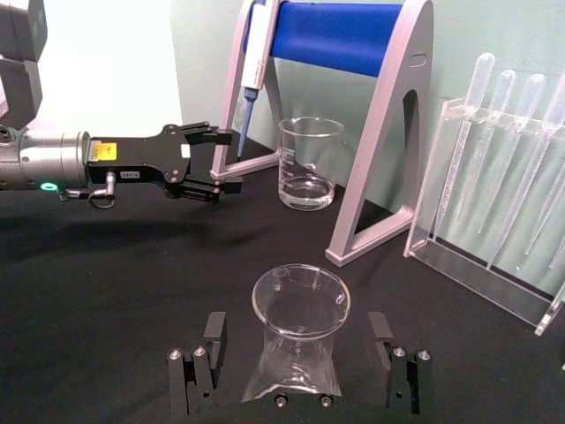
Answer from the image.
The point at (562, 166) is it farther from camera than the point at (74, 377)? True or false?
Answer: True
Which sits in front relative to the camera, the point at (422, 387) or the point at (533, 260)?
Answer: point at (422, 387)
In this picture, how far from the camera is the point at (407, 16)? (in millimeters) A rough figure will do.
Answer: 312
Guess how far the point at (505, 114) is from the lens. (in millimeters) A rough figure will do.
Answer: 310
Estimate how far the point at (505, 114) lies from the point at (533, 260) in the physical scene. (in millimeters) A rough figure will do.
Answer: 172
